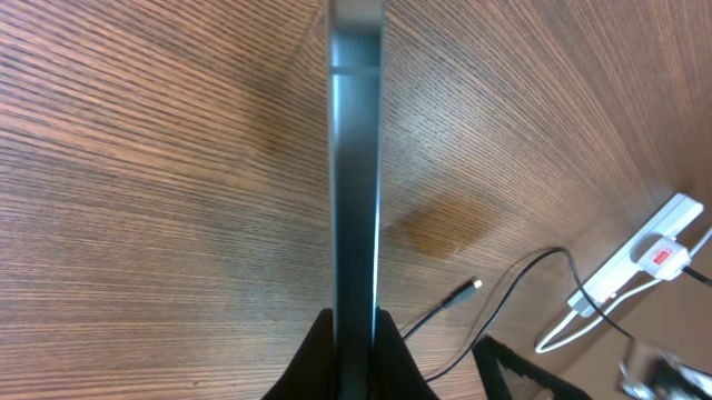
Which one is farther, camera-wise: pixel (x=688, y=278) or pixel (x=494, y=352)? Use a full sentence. Of pixel (x=688, y=278) and pixel (x=494, y=352), the more distant from the viewpoint is pixel (x=688, y=278).
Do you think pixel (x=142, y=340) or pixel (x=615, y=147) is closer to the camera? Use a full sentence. Looking at pixel (x=142, y=340) and pixel (x=615, y=147), what sits nearer the lens is pixel (x=142, y=340).
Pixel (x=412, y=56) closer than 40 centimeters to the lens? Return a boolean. True
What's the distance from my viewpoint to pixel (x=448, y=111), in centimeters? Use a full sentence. The distance from the camera to pixel (x=448, y=111) is 19.8 centimeters.
